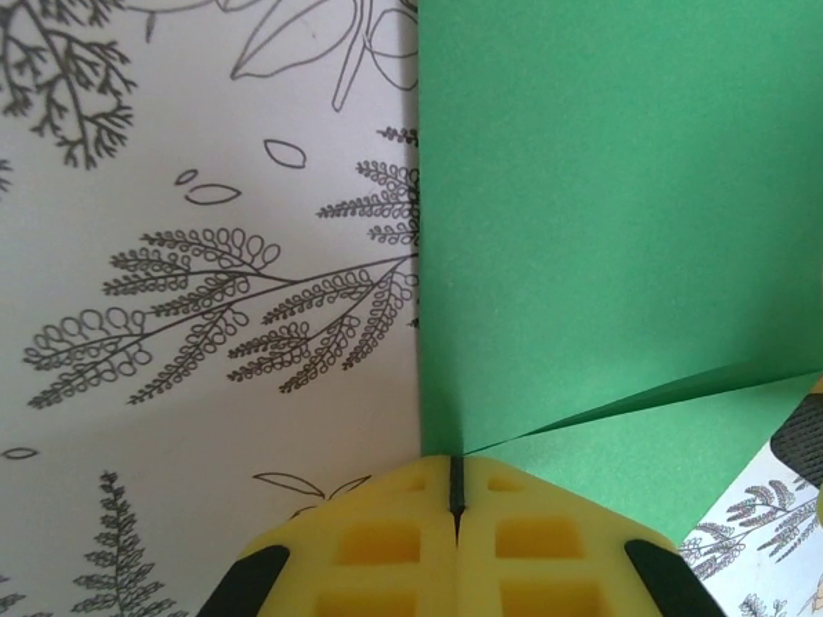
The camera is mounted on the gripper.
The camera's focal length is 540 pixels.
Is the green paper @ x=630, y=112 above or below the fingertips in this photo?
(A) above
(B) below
A
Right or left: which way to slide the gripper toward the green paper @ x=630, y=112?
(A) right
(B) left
A
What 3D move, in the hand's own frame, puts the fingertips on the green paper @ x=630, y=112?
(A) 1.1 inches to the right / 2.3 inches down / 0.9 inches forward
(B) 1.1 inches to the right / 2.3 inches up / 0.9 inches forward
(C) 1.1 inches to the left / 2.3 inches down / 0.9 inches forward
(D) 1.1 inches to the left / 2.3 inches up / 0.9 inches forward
B
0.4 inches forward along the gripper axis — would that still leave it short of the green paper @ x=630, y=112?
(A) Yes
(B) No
A
